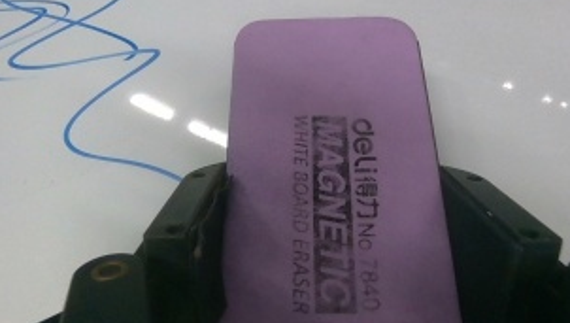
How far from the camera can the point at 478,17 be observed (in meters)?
0.152

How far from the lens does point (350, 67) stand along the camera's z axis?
10.3cm

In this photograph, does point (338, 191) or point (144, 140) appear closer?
point (338, 191)

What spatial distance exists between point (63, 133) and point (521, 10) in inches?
6.67

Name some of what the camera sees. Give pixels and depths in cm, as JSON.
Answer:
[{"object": "eraser", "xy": [335, 119], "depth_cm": 9.7}, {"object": "scribble", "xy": [42, 34], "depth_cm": 15.4}]

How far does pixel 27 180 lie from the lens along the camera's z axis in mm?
130

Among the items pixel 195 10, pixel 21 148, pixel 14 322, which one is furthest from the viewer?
pixel 195 10

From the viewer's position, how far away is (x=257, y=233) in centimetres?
8.7

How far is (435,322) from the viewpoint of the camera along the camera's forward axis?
0.077m

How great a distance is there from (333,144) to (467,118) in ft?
0.212

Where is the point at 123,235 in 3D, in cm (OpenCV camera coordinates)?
(-4.8, 2.2, 12.1)

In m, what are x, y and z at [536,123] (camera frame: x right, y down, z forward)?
(0.083, -0.012, 0.133)

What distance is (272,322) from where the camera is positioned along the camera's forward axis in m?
0.079

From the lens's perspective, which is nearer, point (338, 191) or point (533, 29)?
point (338, 191)

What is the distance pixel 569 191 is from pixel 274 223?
0.096 meters

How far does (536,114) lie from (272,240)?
104 millimetres

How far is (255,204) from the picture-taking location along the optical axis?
0.089 m

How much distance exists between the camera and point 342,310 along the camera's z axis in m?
0.079
